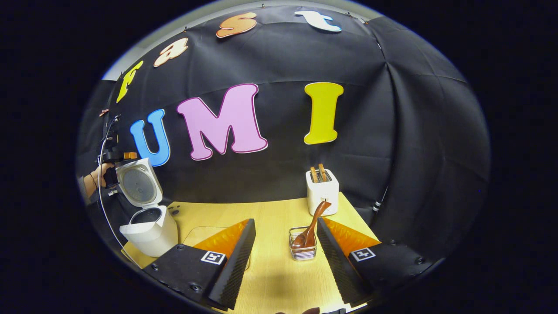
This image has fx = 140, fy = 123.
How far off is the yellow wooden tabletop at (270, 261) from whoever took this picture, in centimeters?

Around 33.3 centimeters

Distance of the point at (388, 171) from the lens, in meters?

Around 0.576 meters

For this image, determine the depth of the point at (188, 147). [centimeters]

Around 51.3 centimeters

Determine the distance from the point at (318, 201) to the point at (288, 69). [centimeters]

Around 59.3 centimeters

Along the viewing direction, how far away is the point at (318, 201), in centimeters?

Around 51.0 centimeters

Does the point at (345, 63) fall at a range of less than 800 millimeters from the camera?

Yep

